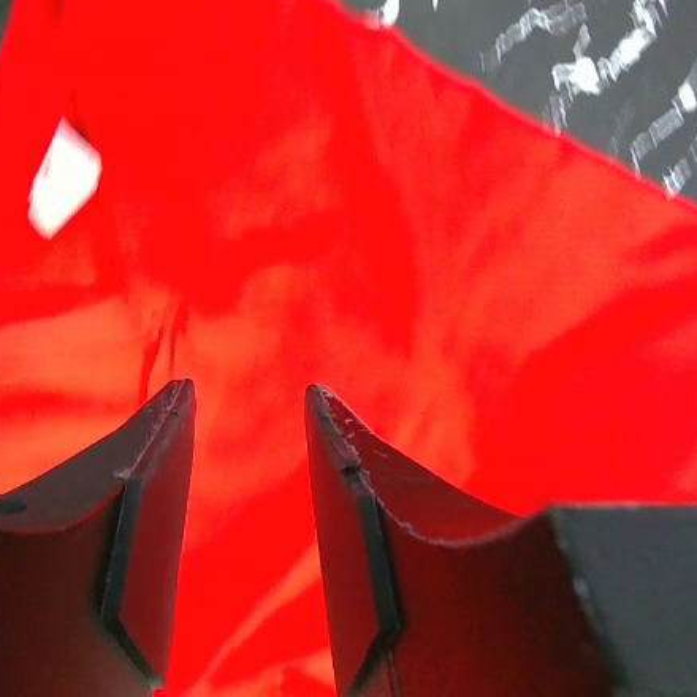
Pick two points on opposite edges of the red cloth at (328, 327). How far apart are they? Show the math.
Actual size ≈ 24.3 cm
Edges: (180, 585), (469, 84)
Size in pixels = √((469 - 180)² + (585 - 84)²) = 578 px
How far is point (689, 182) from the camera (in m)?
0.283
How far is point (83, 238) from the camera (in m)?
0.215
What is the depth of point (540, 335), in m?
0.285
